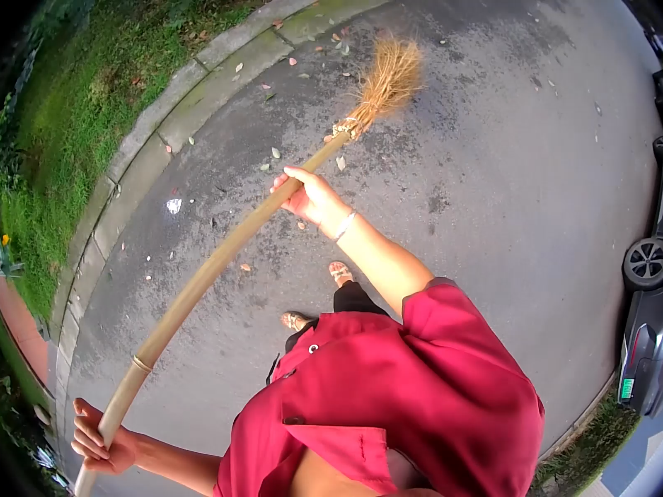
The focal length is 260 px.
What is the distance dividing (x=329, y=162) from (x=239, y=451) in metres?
1.25

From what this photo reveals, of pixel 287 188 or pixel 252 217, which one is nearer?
pixel 252 217

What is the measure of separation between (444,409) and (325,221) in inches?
12.55

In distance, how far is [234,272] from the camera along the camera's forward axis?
1315 mm

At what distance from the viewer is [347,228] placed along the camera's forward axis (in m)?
0.40

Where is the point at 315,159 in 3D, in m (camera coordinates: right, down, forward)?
(-0.032, -0.171, 0.471)

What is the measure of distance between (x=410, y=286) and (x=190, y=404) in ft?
6.16

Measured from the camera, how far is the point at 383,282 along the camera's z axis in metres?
0.39

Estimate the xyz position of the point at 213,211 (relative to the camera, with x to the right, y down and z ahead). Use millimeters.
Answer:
(-646, -204, 1283)

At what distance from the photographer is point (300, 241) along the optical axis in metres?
1.31

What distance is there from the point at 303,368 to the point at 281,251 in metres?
1.03

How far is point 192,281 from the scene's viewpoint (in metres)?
0.28

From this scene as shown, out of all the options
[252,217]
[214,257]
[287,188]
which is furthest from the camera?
[287,188]

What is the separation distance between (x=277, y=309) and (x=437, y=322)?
1.17 metres

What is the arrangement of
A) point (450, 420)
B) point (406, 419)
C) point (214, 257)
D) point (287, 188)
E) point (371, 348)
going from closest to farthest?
point (450, 420) < point (406, 419) < point (371, 348) < point (214, 257) < point (287, 188)

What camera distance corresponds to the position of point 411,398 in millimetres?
184

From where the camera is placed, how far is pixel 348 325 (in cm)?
48.7

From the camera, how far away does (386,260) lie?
0.38 m

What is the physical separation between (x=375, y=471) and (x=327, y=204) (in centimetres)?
35.4

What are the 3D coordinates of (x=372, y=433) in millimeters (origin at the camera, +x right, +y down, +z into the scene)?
(29, 136, 151)

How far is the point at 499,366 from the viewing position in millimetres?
164

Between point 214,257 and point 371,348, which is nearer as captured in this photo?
point 371,348
